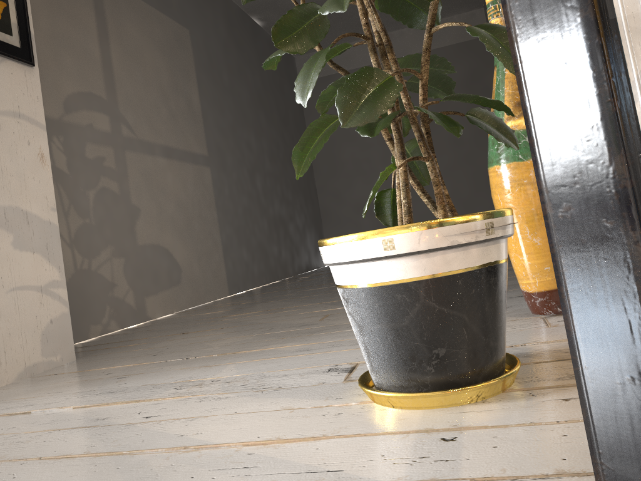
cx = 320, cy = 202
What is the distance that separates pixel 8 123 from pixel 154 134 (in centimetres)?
183

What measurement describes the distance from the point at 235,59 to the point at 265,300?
9.97 feet

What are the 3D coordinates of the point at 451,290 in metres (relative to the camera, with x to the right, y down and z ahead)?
(0.21, 0.14, 0.87)

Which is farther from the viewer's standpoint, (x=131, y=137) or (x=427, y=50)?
(x=131, y=137)

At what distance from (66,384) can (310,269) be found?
521 cm

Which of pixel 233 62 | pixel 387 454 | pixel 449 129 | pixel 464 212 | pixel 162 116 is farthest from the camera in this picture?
pixel 464 212

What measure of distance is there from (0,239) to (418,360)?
5.38ft

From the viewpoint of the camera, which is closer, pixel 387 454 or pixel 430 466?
pixel 430 466

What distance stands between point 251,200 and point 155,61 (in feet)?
5.69

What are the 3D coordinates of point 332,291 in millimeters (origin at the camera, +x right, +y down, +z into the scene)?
(74, 539, 3362)

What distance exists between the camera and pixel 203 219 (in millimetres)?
4351

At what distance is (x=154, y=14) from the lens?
165 inches

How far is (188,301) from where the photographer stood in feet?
12.8

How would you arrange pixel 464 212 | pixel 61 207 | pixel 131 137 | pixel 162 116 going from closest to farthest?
pixel 61 207 → pixel 131 137 → pixel 162 116 → pixel 464 212

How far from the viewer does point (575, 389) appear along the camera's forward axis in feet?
2.85

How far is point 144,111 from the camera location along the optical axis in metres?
3.81

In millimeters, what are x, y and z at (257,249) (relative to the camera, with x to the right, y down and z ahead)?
(-602, 449, 5302)

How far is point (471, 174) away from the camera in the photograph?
284 inches

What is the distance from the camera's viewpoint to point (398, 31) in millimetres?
7529

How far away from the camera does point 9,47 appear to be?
211cm

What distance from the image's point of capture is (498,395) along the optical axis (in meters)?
0.90

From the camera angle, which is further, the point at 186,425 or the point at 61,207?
the point at 61,207

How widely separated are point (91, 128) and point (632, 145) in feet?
10.6
